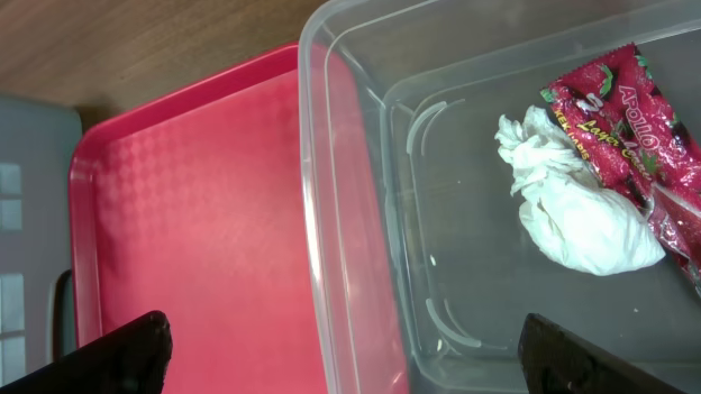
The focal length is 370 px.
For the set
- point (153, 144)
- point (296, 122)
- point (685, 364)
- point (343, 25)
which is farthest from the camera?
point (153, 144)

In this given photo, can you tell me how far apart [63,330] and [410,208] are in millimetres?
324

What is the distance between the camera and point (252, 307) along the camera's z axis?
268 millimetres

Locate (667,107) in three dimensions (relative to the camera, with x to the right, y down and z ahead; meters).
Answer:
(0.150, -0.043, 0.173)

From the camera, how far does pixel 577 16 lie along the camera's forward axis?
18.4cm

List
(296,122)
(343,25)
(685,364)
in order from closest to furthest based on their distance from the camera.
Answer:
(343,25)
(685,364)
(296,122)

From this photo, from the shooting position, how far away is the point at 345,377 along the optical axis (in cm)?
13.9

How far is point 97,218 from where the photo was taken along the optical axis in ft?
1.11

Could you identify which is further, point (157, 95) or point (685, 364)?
point (157, 95)

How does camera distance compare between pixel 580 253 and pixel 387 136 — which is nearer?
pixel 580 253

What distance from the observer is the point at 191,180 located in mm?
299

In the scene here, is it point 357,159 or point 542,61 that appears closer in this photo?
point 357,159

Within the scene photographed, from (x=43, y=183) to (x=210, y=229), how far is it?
0.565 ft

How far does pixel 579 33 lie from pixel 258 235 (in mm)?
235

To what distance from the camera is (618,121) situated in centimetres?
17.5

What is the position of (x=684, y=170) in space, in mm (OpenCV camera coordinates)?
(156, -13, 170)

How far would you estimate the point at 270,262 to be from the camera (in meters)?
0.27

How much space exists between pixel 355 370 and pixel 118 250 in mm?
280

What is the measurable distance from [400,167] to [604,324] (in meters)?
0.14

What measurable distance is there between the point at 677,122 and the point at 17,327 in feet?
1.51

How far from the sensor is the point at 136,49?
34.3 cm

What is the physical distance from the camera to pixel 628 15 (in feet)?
0.60

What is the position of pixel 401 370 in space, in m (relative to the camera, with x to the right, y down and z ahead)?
(0.030, 0.102, 0.213)
